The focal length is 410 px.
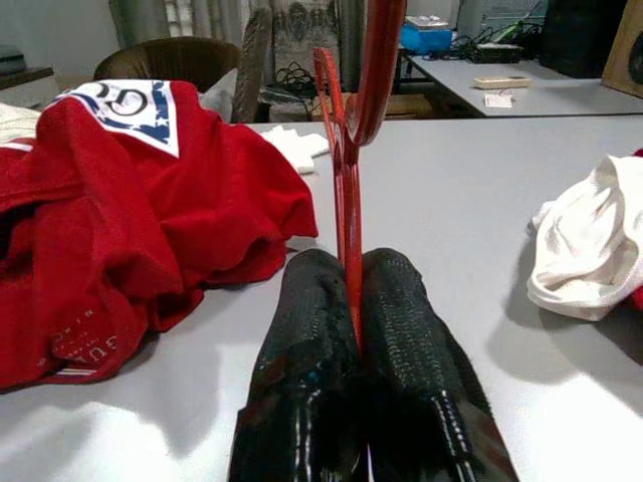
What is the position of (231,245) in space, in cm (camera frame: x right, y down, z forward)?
(-6.2, 0.5, 29.0)

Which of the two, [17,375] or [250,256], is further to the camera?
[250,256]

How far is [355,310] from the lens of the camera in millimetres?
78

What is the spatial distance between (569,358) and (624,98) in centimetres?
79.4

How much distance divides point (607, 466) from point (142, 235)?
28.4 centimetres

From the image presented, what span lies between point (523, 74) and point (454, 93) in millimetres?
268

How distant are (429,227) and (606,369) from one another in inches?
7.64

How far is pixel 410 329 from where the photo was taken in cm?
6.3

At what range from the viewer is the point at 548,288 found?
0.911ft

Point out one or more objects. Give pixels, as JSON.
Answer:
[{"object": "hanger", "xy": [346, 181]}]

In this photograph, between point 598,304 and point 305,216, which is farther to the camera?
point 305,216

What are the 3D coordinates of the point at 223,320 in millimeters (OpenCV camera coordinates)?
(-70, 61, 303)

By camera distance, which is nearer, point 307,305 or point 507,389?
point 307,305

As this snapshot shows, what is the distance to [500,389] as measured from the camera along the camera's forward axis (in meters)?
0.243

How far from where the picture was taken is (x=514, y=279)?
333 mm

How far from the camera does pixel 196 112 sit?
1.130ft

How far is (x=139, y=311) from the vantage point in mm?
258

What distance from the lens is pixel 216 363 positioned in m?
0.268
